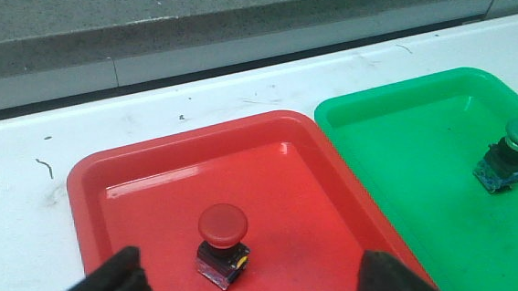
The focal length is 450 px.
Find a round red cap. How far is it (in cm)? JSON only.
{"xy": [224, 221], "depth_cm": 34.2}
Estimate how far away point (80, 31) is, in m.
0.465
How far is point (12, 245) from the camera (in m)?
0.404
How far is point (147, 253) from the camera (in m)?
0.406
